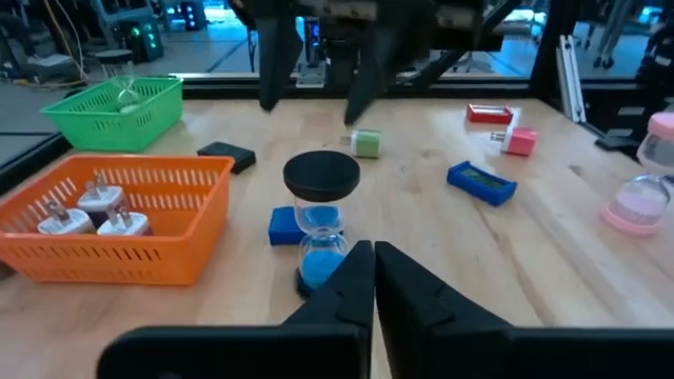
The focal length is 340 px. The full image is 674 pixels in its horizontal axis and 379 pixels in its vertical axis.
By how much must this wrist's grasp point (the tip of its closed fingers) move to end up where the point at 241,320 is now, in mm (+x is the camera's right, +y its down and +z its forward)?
(-76, 66, 118)

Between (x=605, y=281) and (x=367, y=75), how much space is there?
9.30 inches

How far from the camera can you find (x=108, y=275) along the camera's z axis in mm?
241

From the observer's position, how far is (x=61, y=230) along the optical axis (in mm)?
247

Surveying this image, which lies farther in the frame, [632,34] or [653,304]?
[632,34]

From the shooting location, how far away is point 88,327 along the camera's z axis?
22.2 cm

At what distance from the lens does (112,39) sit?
345.5 centimetres

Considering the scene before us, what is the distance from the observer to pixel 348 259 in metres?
0.09

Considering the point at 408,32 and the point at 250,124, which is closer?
the point at 408,32

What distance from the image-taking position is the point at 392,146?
0.45m

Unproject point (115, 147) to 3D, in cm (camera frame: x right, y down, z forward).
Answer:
(-28.3, -5.7, 42.6)

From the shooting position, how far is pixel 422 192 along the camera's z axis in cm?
35.7

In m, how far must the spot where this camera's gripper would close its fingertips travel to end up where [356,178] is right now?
0.09

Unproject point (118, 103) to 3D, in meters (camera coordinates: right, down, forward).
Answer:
(-0.320, -0.129, 0.488)

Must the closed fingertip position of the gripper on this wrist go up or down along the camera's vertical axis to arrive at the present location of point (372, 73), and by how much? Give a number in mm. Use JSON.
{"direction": "up", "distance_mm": 88}

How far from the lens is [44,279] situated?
24.7 cm

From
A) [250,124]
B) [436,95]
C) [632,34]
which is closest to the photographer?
[250,124]

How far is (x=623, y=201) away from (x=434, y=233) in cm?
17.2

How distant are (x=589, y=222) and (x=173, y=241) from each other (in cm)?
35.2

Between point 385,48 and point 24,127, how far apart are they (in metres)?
3.40

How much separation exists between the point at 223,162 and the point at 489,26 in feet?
1.62

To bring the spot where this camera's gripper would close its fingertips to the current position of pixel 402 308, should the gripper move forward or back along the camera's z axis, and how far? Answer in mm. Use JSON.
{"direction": "back", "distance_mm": 37}

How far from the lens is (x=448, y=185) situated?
0.37m

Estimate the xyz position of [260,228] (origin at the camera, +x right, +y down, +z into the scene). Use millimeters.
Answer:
(-71, 32, 307)

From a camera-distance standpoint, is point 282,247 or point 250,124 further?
point 250,124

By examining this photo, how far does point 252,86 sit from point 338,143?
25.0 centimetres

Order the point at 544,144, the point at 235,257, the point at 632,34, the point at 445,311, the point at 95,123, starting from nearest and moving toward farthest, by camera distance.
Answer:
the point at 445,311 < the point at 235,257 < the point at 95,123 < the point at 544,144 < the point at 632,34
